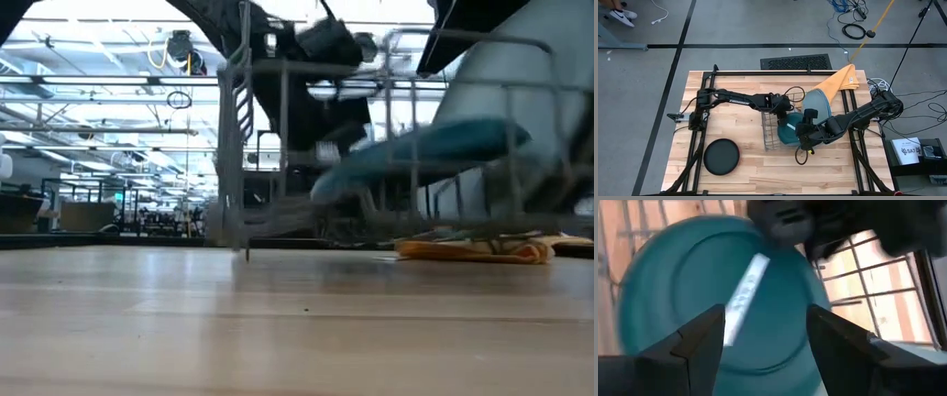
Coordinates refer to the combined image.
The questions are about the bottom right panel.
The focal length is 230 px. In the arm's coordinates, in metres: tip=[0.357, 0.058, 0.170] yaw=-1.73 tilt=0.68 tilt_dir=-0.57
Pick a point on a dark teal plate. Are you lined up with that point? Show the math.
Dark teal plate: pixel (710, 294)
Going straight down, the gripper lands at: (710, 322)
Error right in the image ≈ -0.015 m
Error up in the image ≈ 0.019 m
Image right, in the arm's axes = (cos(yaw), sin(yaw)) = (cos(-1.73), sin(-1.73)) = (-0.159, -0.987)
Image up, in the arm's axes = (-sin(yaw), cos(yaw)) = (0.987, -0.159)
Move = error right · image right + error up · image up = -0.015 · (-0.159, -0.987) + 0.019 · (0.987, -0.159) = (0.021, 0.012) m
Goal = tip + move = (0.357, 0.058) + (0.021, 0.012) = (0.378, 0.070) m
Distance to move = √(0.021² + 0.012²) = 0.024 m
Lined up (within 0.02 m)? 0.024 ≥ 0.02, so no
